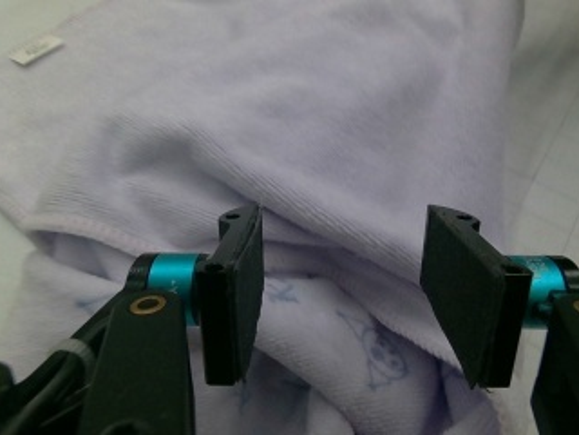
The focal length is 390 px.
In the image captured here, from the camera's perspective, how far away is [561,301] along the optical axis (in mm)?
66

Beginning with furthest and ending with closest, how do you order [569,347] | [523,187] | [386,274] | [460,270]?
[523,187] → [386,274] → [460,270] → [569,347]

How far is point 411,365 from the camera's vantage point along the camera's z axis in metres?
0.13

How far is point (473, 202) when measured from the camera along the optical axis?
6.76 inches

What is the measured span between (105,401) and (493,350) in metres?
0.06

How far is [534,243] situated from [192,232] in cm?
14.8

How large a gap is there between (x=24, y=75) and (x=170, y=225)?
0.547 ft

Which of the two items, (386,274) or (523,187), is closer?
(386,274)

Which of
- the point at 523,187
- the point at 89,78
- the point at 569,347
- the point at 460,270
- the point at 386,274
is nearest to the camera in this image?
the point at 569,347

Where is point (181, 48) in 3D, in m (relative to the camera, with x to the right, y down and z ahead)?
(-0.067, -0.106, 0.249)

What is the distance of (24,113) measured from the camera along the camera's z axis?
0.22m

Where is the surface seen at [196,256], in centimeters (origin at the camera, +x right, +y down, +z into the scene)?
(-2.0, 0.8, 8.4)

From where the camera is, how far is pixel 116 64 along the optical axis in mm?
242

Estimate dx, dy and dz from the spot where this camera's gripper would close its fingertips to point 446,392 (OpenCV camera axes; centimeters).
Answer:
(3.6, 4.9, 1.1)

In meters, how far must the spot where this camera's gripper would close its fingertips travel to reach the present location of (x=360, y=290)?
0.04

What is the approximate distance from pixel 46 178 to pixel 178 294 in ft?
0.53

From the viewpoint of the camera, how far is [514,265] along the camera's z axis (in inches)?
2.78

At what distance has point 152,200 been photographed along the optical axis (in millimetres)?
154

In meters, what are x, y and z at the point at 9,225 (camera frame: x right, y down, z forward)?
(-0.127, 0.004, 0.184)

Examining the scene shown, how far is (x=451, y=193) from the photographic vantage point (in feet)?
0.56

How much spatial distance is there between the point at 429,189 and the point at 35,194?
18.5 cm

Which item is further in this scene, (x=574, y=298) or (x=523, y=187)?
(x=523, y=187)

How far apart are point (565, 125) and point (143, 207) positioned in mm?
219

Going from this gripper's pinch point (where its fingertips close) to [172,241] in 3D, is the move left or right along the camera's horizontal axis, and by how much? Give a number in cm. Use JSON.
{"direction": "left", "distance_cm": 5.9}

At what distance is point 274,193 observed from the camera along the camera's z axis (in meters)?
0.14

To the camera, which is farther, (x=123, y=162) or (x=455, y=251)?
(x=123, y=162)

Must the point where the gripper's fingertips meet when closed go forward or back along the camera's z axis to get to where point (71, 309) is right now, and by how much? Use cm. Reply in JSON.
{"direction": "forward", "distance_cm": 2.3}
